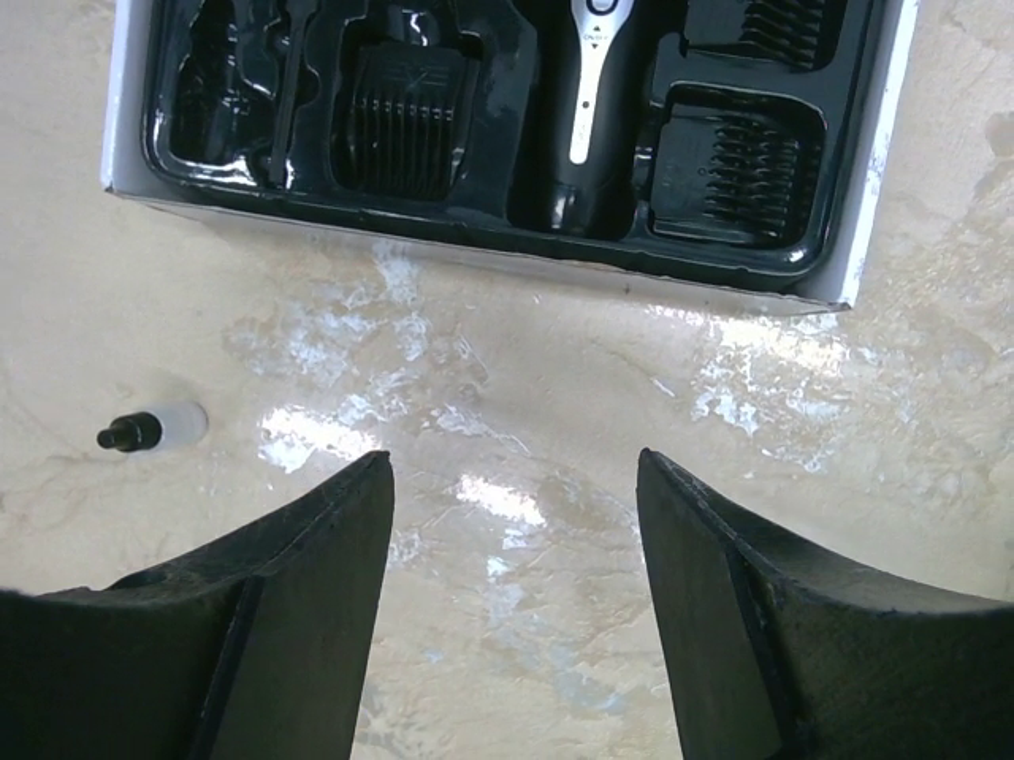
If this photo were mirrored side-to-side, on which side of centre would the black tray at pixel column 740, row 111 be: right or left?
left
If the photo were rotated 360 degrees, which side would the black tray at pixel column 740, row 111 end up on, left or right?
right
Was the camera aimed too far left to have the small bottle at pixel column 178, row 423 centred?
no
